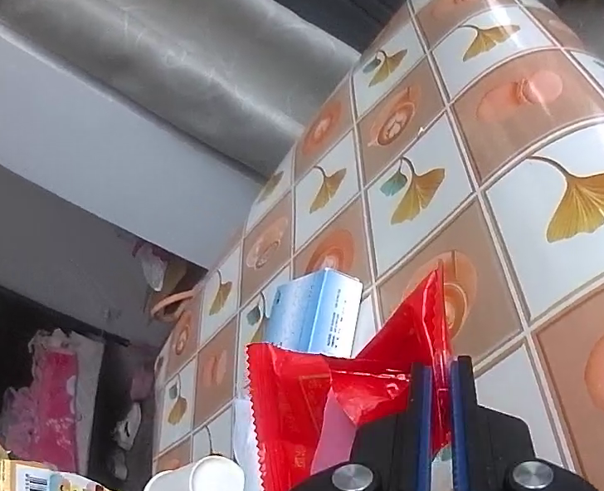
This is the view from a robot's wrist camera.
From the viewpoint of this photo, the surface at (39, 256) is 83.3 in away.
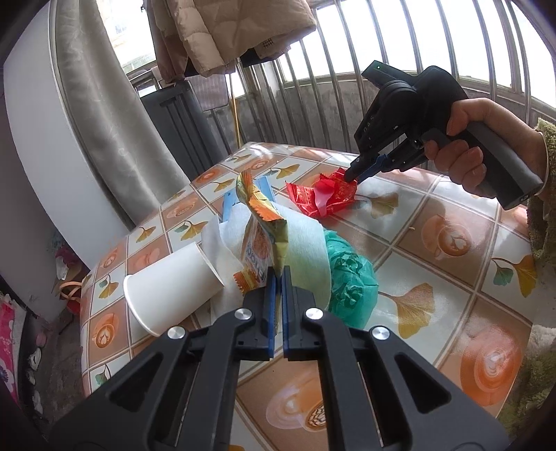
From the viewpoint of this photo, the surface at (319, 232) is 5.8 in away.
